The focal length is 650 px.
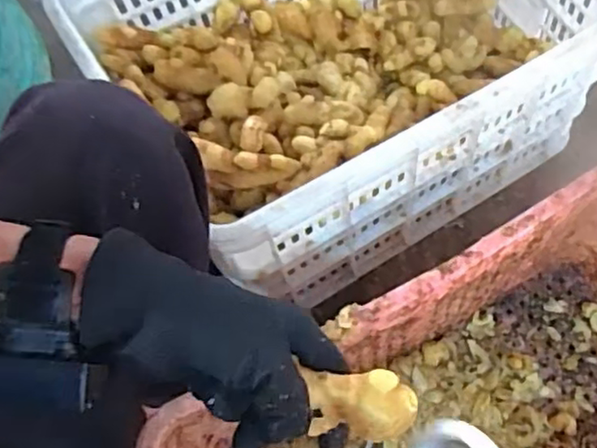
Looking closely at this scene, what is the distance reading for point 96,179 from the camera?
0.427 metres

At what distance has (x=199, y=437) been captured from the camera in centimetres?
60.5

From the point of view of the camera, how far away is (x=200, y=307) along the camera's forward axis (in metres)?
0.370

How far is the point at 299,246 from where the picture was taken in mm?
681

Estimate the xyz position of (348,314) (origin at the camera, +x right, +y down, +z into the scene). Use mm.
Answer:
(46, 78, 544)

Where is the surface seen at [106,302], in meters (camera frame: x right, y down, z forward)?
(-0.099, 0.044, 0.376)

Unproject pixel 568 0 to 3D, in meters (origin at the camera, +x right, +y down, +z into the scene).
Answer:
(0.324, -0.266, 0.740)

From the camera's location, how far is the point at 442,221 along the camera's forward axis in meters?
0.836

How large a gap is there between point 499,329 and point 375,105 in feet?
1.053

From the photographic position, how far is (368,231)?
751 mm

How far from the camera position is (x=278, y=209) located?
1.904 feet

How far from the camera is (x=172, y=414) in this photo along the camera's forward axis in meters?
0.529

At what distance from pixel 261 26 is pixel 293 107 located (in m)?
0.119

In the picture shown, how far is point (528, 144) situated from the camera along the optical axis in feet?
2.628

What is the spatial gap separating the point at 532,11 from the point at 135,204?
1.981ft
